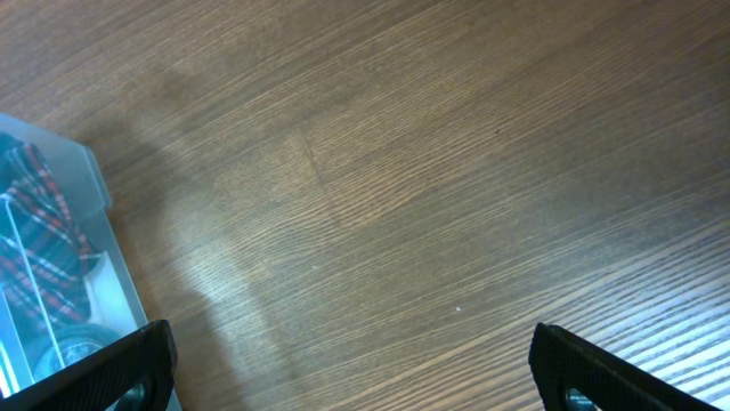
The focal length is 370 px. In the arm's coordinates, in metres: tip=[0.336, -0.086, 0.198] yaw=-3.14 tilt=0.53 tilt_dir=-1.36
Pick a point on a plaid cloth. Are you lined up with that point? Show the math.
Plaid cloth: at (62, 256)
Going straight down, the gripper lands at: (394, 270)
Offset right in the picture ≈ -0.249 m
Offset up in the picture ≈ 0.010 m
Picture right, in the arm's axes = (cos(yaw), sin(yaw)) = (cos(-3.14), sin(-3.14)) = (-1.000, -0.002)
Picture up, in the arm's axes = (-sin(yaw), cos(yaw)) = (0.002, -1.000)
Move = offset right * picture right + offset up * picture up = -0.249 * (-1.000, -0.002) + 0.010 * (0.002, -1.000) = (0.249, -0.010) m
Target = tip + move = (0.336, -0.086) + (0.249, -0.010) = (0.585, -0.096) m
Length of the move = sqrt(0.249^2 + (-0.010)^2) = 0.249 m
Lined up (within 0.02 m)? 0.249 >= 0.02, so no
